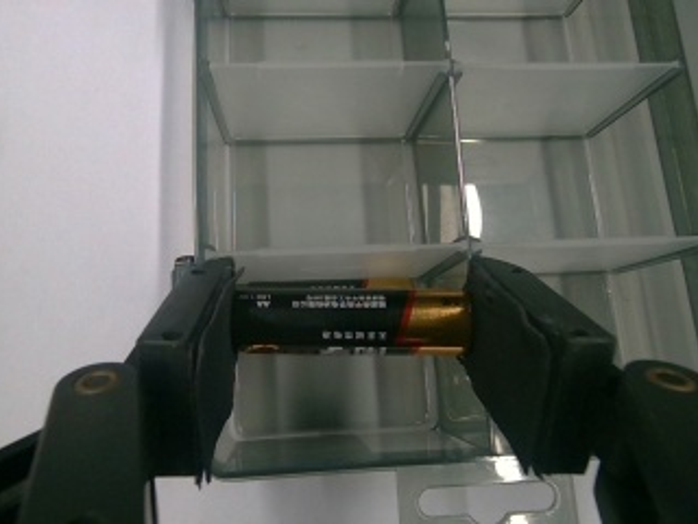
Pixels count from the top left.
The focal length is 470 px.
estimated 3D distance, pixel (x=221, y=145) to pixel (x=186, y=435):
10.8cm
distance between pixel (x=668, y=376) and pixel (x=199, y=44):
11.8cm
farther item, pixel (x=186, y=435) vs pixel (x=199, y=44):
pixel (x=199, y=44)
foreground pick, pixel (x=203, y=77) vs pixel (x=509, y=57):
pixel (x=203, y=77)
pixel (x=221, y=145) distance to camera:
15.0cm
